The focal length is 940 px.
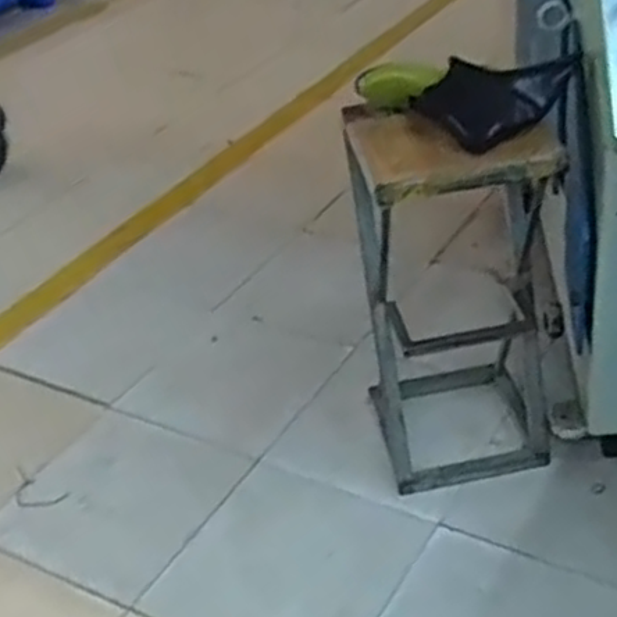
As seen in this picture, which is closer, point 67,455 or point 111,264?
point 67,455

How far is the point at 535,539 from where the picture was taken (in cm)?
163.5

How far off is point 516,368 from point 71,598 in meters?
0.994

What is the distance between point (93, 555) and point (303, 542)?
0.403 metres

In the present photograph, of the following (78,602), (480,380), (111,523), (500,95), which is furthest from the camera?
(480,380)

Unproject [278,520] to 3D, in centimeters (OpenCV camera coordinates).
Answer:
(-6.0, 42.2, 186.4)

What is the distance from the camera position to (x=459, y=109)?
4.788 ft

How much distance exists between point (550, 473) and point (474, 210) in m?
0.859

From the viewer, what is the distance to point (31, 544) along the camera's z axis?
1.802m

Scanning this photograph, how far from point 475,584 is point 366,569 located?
27.7cm

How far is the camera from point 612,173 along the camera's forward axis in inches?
54.78

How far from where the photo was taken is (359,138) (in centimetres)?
154.4

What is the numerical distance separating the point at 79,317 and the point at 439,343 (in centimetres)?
106.5

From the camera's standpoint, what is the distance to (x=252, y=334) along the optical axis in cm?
233.9

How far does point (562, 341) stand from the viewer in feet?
6.170

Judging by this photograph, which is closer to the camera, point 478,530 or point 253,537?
point 478,530

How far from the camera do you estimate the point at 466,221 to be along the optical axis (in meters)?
2.392

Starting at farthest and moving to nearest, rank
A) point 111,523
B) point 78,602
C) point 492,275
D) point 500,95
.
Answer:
1. point 492,275
2. point 111,523
3. point 78,602
4. point 500,95

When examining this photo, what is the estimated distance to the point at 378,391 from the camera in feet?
5.852

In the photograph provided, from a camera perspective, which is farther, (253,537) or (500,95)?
(253,537)

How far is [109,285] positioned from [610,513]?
4.460 ft

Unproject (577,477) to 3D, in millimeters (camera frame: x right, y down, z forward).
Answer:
(505, 316, 1728)

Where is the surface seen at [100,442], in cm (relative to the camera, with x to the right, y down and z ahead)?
(-44.9, 29.2, 206.5)
